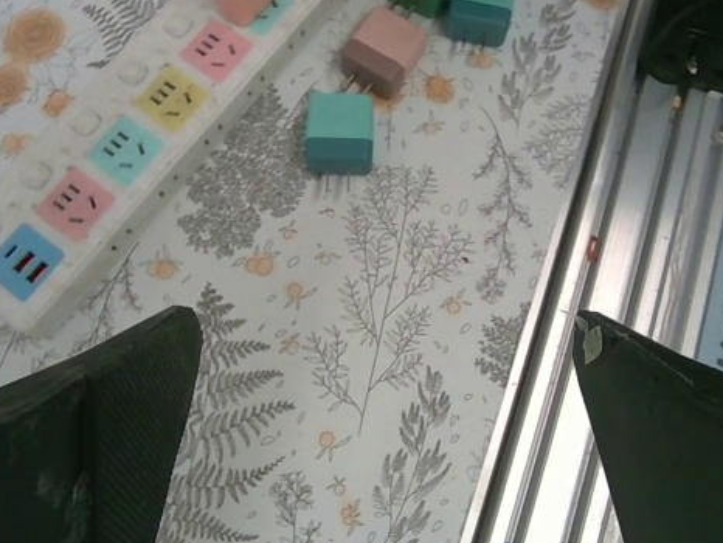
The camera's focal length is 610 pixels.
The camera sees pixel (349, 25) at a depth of 41.3 centimeters.
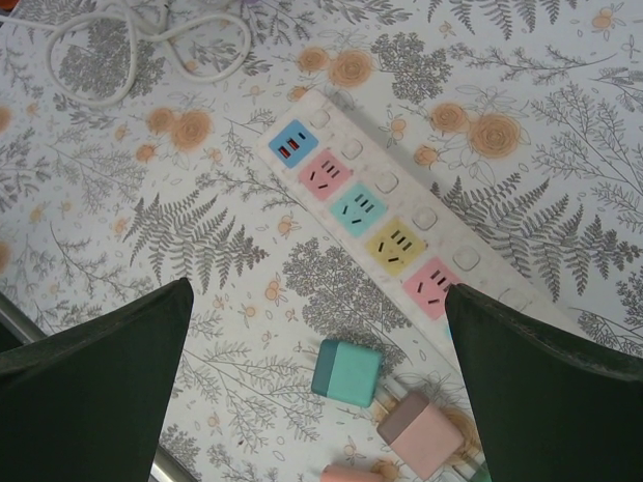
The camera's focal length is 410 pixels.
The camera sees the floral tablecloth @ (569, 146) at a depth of 31.8 centimeters.
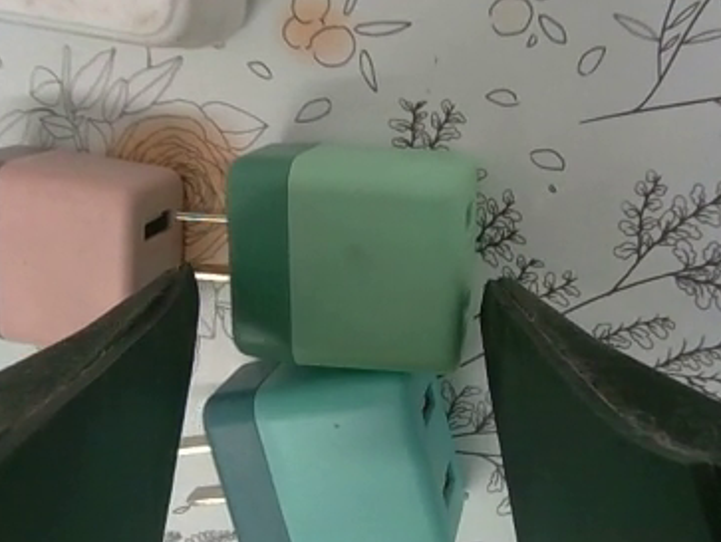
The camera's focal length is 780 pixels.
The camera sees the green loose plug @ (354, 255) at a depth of 14.3 centimeters.
